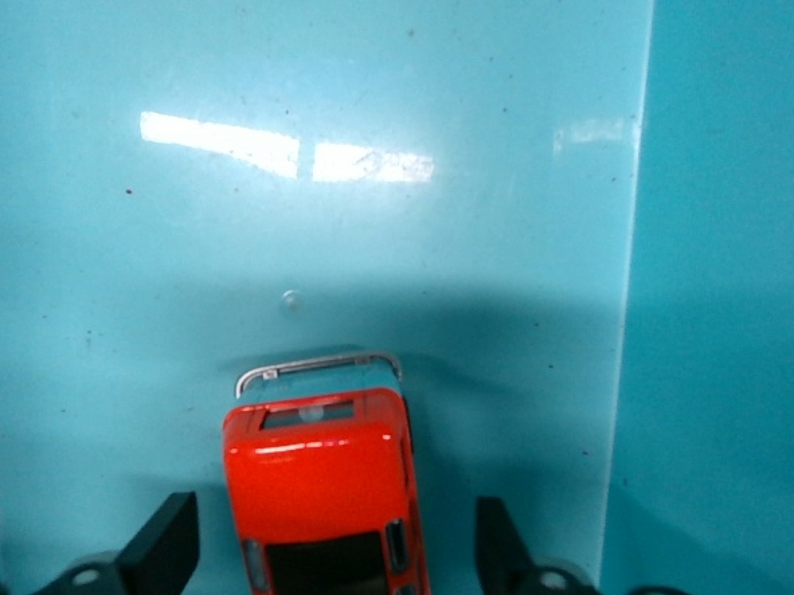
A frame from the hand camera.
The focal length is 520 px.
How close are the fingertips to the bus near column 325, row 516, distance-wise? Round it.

Close to 3 cm.

